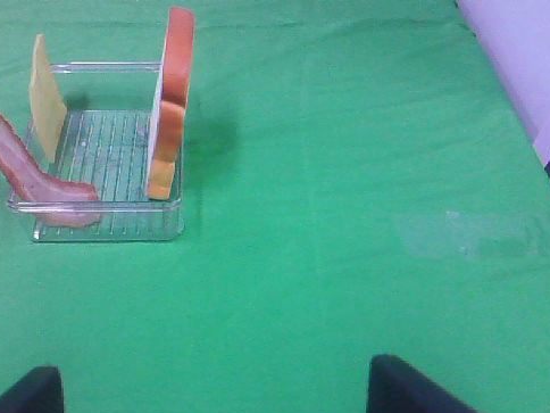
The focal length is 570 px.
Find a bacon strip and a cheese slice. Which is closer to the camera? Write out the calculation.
Bacon strip: at (33, 184), depth: about 44.7 cm
Cheese slice: at (48, 108), depth: about 51.8 cm
Depths: 44.7 < 51.8
Closer: bacon strip
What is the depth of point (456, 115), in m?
0.570
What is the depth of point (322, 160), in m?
0.528
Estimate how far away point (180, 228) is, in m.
0.472
